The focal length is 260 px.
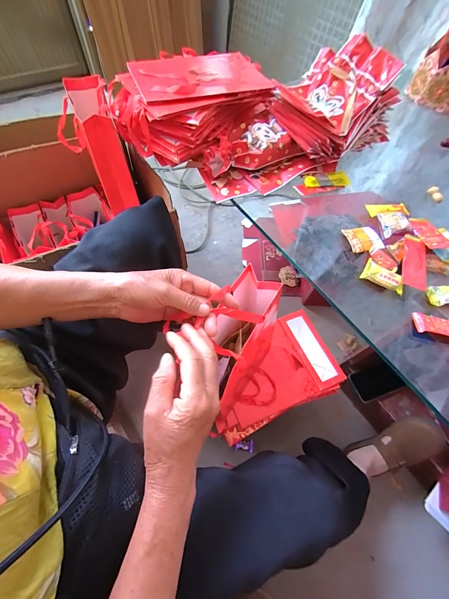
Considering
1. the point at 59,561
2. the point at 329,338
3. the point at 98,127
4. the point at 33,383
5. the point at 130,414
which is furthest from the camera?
the point at 329,338

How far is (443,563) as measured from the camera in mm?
647

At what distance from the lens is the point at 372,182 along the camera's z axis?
984 mm

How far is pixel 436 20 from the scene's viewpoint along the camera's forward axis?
2.321 ft

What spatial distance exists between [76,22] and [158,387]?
7.006ft

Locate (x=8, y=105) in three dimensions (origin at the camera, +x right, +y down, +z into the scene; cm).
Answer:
(-121.9, -109.5, 148.7)

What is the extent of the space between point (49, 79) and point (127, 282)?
6.301 ft

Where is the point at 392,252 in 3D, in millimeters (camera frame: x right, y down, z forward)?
(276, -77, 432)

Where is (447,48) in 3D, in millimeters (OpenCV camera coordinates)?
(588, -661, 693)

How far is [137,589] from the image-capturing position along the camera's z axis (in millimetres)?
205

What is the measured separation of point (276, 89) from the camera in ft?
1.640

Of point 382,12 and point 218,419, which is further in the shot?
point 382,12

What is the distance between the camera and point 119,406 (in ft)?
2.255

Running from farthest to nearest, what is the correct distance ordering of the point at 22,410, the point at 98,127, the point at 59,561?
1. the point at 98,127
2. the point at 22,410
3. the point at 59,561

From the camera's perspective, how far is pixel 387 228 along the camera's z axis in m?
0.448

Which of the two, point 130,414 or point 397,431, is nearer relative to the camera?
point 397,431

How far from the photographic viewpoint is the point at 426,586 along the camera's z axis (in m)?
0.645

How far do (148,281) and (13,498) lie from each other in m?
0.215

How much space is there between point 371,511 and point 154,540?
712 millimetres

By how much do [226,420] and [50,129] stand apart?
3.502 ft

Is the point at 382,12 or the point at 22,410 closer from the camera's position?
the point at 22,410

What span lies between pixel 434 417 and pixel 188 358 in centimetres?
71.4

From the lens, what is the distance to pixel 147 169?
649 millimetres
